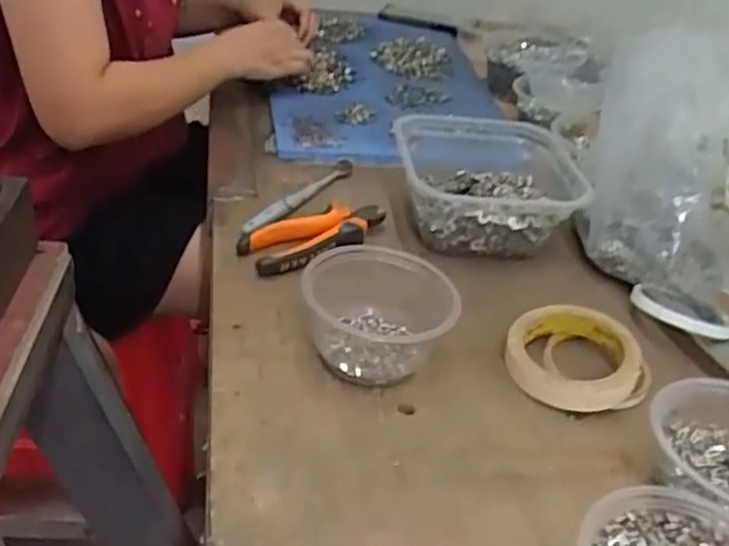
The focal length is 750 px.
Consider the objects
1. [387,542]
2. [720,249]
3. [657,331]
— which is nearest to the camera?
[387,542]

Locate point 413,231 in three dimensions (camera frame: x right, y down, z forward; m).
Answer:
(0.049, -0.042, 0.757)

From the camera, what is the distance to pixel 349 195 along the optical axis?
2.511 feet

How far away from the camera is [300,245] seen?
0.667 m

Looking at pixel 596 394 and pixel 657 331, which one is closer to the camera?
pixel 596 394

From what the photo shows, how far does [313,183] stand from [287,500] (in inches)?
15.18

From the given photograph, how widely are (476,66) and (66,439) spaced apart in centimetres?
73.5

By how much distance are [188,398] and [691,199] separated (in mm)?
1027

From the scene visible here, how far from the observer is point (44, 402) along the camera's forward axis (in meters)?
0.774

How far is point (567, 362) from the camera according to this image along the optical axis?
628 mm

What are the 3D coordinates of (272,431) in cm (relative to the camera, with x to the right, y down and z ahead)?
(-6.3, 10.7, 50.7)

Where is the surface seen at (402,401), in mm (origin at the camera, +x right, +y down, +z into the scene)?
(27, 93, 545)

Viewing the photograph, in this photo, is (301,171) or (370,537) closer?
(370,537)

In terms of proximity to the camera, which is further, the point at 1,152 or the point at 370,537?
the point at 1,152

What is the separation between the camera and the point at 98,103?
2.707ft

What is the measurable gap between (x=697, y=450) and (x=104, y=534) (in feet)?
2.567

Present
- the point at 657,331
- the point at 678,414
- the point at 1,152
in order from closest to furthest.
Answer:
1. the point at 678,414
2. the point at 657,331
3. the point at 1,152

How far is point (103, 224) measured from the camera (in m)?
0.991

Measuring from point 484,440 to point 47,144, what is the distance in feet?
1.930

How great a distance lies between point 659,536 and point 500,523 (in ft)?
0.311

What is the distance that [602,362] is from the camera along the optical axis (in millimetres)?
621

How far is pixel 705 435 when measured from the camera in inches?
20.34

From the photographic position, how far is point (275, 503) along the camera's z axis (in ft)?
1.519
